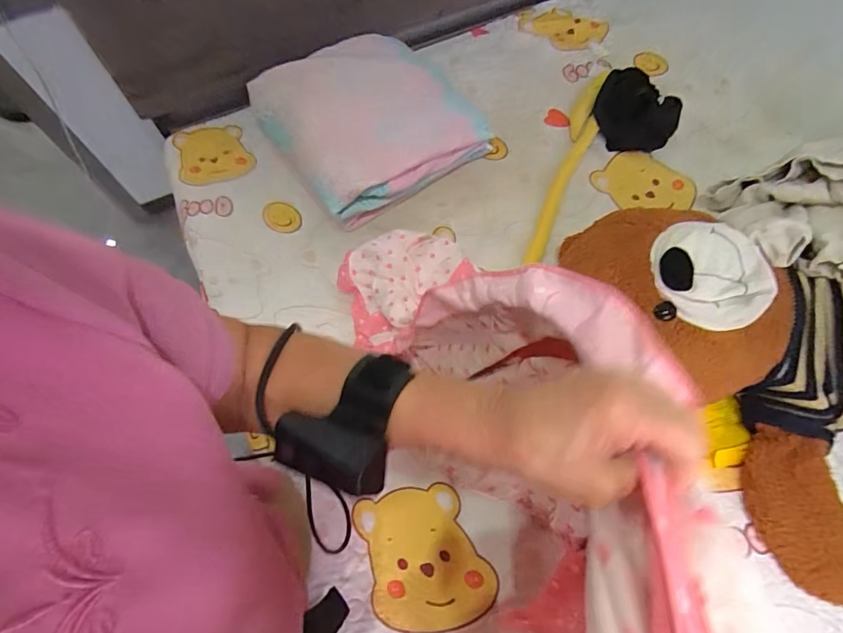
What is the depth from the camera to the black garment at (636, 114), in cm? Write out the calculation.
Edges: (591, 109), (681, 109)
Actual size parallel to the image plane ≈ 24.6 cm
Size in the image = 681 - 591 = 90 px
Focal length ≈ 440 px
Distance from the camera = focal length × actual size / size in the image = 440 × 24.6 / 90 = 120.3 cm
